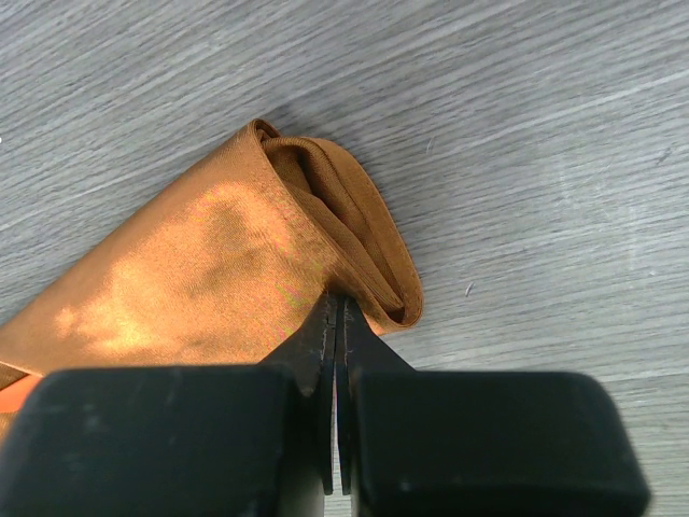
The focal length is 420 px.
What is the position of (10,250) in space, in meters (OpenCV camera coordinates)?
(-0.156, -0.003, 0.193)

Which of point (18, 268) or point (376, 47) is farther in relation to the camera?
point (18, 268)

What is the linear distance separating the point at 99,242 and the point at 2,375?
0.092 m

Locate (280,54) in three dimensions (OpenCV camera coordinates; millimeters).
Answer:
(-21, -65, 133)

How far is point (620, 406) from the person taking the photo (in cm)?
14.5

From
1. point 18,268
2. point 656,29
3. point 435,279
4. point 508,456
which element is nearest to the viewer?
point 508,456

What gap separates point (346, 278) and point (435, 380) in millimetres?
100

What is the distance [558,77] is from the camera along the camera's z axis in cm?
11.7

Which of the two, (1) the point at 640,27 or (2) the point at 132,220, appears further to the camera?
(2) the point at 132,220

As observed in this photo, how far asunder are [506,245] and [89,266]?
156mm

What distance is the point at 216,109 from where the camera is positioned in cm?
14.5

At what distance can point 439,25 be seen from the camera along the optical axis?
0.120 meters

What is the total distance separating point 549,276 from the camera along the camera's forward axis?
136mm

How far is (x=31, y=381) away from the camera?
0.197 m

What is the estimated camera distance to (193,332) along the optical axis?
163 mm

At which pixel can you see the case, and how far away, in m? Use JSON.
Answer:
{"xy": [194, 291], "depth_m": 0.153}

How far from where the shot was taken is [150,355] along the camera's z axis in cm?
17.2

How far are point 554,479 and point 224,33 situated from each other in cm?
14.8
